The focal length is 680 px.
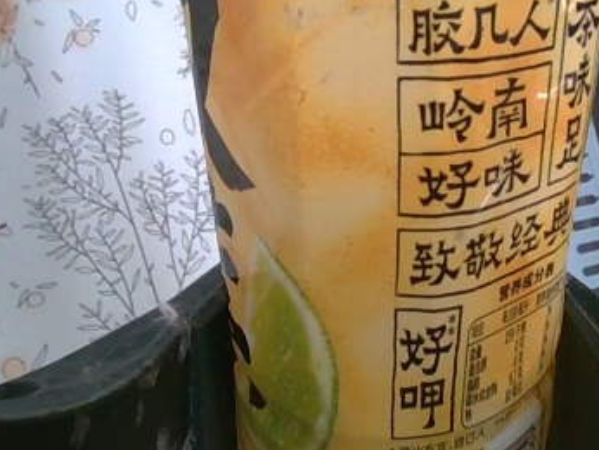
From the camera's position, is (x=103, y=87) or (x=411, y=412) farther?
(x=103, y=87)

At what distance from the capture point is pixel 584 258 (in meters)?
0.31

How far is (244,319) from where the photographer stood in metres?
0.09

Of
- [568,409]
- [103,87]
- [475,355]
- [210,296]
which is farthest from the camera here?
[103,87]

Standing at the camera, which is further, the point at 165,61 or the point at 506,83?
the point at 165,61

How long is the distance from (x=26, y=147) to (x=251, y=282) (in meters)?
0.23

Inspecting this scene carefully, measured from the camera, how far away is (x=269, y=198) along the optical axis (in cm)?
8.1

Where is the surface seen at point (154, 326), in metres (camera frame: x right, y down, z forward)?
(-0.020, 0.014, 0.102)

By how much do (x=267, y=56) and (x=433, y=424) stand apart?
51mm

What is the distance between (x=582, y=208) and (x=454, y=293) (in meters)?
0.26

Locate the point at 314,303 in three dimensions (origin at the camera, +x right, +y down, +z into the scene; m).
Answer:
(0.002, 0.010, 0.084)

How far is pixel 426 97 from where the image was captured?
70 millimetres

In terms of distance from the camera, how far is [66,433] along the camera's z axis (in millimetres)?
47

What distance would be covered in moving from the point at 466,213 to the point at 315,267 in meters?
0.02

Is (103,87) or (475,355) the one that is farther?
(103,87)

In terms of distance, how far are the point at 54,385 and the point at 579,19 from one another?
0.07 metres

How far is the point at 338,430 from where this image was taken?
90 millimetres

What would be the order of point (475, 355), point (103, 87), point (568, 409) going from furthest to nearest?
point (103, 87)
point (475, 355)
point (568, 409)

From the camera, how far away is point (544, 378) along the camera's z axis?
0.08 m

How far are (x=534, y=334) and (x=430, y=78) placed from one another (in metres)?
0.04

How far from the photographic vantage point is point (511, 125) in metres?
0.07

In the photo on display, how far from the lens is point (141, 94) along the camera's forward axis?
0.30 m

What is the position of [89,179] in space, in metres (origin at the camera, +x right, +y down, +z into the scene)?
(-0.085, -0.019, 0.288)
